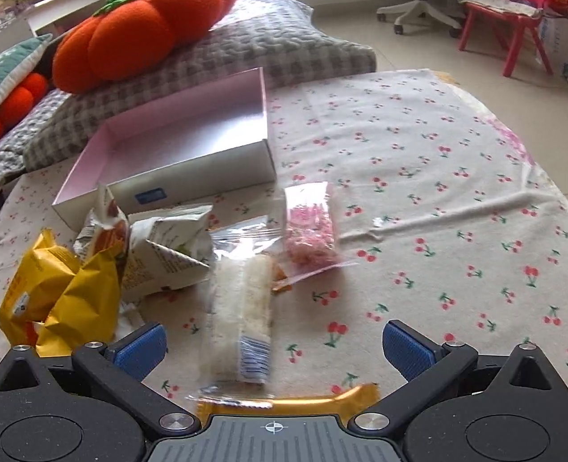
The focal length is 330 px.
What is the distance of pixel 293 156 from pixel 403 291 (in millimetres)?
180

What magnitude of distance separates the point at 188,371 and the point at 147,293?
71mm

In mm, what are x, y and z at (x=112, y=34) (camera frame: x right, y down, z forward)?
(-246, -290, 378)

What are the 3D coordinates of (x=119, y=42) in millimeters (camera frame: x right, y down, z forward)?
(-234, -275, 384)

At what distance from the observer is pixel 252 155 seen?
28.2 cm

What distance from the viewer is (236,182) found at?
0.992 feet

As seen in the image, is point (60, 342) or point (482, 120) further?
point (482, 120)

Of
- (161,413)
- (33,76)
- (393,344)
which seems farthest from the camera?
(33,76)

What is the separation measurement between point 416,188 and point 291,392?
0.624 feet

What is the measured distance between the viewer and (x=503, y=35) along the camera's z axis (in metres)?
1.173

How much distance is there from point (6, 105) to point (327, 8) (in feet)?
6.498

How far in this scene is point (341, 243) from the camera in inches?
9.58

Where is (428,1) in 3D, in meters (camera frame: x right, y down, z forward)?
(0.817, -1.294, 1.419)

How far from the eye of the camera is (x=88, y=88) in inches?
17.72

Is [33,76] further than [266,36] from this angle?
Yes

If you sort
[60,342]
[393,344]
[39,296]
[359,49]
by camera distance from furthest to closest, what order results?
[359,49] → [39,296] → [60,342] → [393,344]

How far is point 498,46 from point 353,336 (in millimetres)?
1716

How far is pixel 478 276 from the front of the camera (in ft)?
0.656

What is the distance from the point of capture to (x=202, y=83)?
0.442m

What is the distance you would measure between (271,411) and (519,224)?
0.227 metres

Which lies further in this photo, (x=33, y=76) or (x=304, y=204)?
(x=33, y=76)

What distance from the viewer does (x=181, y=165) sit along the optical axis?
0.923 ft

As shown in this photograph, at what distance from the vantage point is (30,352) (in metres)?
0.070
